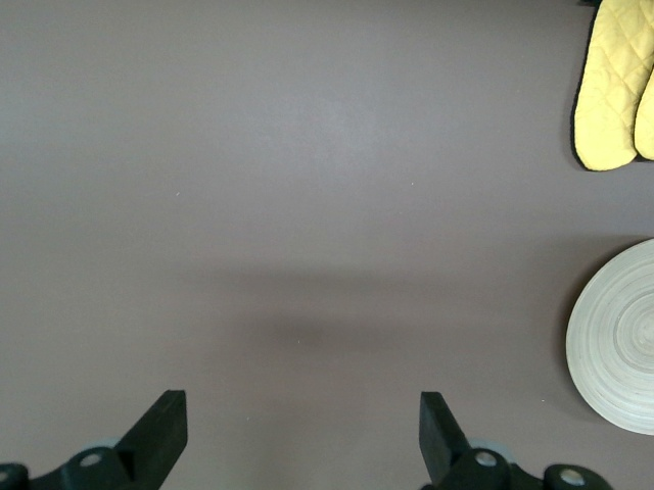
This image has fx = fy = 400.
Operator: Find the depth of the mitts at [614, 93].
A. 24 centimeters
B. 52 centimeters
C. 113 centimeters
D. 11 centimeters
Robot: B
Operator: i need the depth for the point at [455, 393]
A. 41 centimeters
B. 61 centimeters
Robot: B
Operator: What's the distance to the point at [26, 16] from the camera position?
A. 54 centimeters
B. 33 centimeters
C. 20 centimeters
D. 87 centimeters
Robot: A
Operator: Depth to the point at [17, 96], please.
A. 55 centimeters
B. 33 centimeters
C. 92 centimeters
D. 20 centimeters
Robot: A
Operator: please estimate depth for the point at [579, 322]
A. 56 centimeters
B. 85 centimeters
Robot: A
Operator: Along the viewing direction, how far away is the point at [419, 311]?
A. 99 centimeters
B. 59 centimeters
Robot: B
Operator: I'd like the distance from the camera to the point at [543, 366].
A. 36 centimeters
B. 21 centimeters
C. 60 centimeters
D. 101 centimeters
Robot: C
